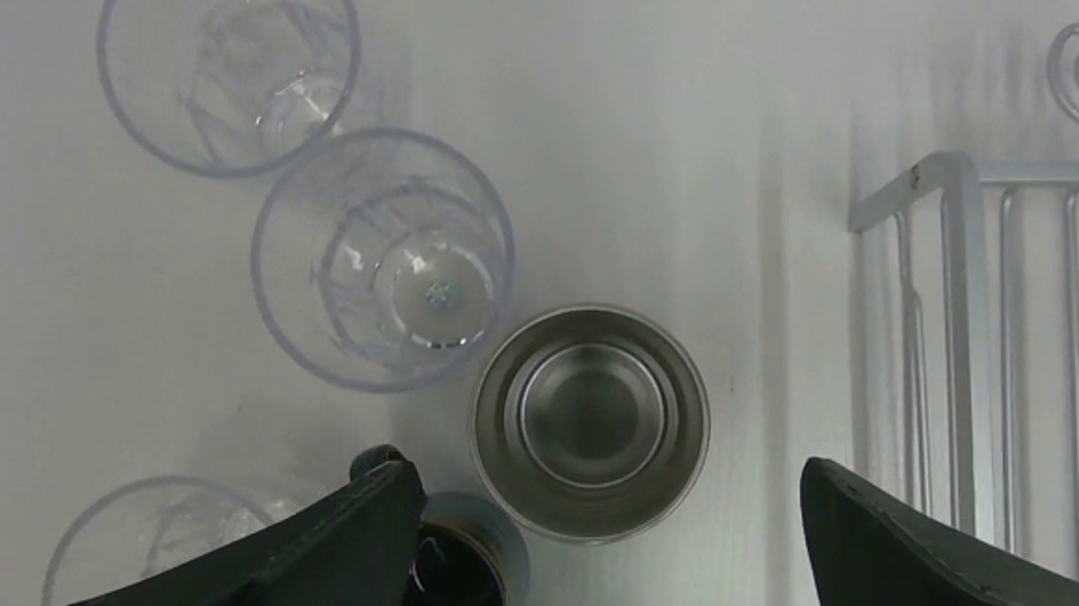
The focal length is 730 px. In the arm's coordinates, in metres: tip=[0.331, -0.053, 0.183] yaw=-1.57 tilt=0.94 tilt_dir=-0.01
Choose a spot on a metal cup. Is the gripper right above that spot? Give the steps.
Metal cup: pixel (590, 404)
Spot straight below the gripper: (606, 456)
Offset right in the picture ≈ -0.007 m
Offset up in the picture ≈ 0.022 m
Picture right, in the arm's axes = (cos(yaw), sin(yaw)) = (cos(-1.57), sin(-1.57)) = (0.001, -1.000)
Picture up, in the arm's axes = (-sin(yaw), cos(yaw)) = (1.000, 0.001)
Move = offset right × picture right + offset up × picture up = -0.007 × (0.001, -1.000) + 0.022 × (1.000, 0.001) = (0.022, 0.007) m
Target = tip + move = (0.331, -0.053) + (0.022, 0.007) = (0.353, -0.046) m
Length of the move = √(0.022² + 0.007²) = 0.023 m
Lined up (within 0.02 m)? 0.023 ≥ 0.02, so no
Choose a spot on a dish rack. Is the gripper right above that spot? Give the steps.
Dish rack: pixel (1022, 302)
Spot straight below the gripper: (606, 456)
Offset right in the picture ≈ 0.183 m
Offset up in the picture ≈ 0.068 m
Picture right, in the arm's axes = (cos(yaw), sin(yaw)) = (cos(-1.57), sin(-1.57)) = (0.001, -1.000)
Picture up, in the arm's axes = (-sin(yaw), cos(yaw)) = (1.000, 0.001)
Move = offset right × picture right + offset up × picture up = 0.183 × (0.001, -1.000) + 0.068 × (1.000, 0.001) = (0.068, -0.183) m
Target = tip + move = (0.331, -0.053) + (0.068, -0.183) = (0.399, -0.236) m
Length of the move = √(0.068² + (-0.183)²) = 0.195 m
Lined up (within 0.02 m)? 0.195 ≥ 0.02, so no
